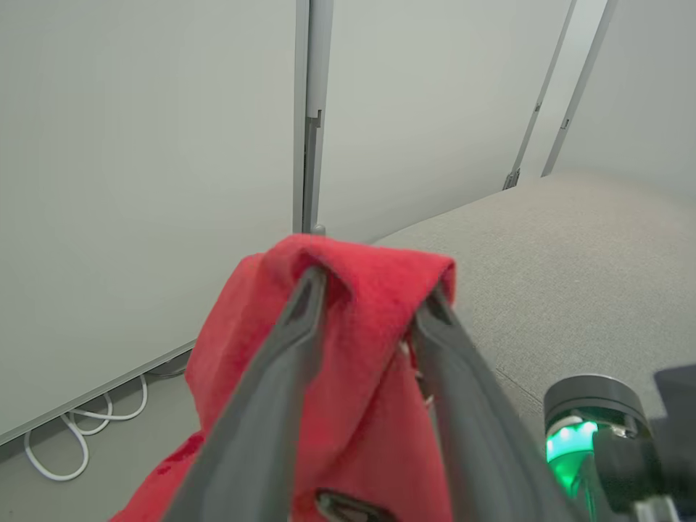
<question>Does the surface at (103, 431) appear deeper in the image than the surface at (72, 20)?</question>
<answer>yes</answer>
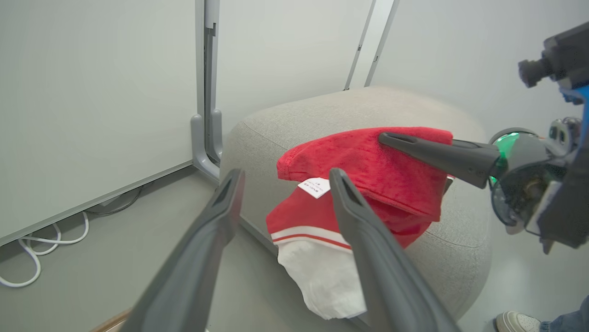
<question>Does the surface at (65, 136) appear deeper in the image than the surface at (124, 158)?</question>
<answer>no</answer>
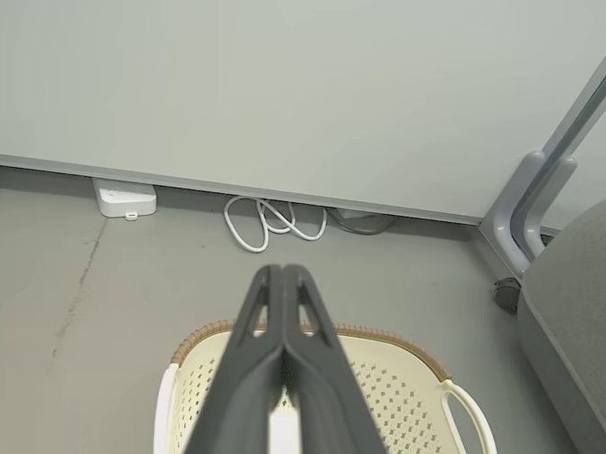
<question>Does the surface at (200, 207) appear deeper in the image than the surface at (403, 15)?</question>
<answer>yes</answer>
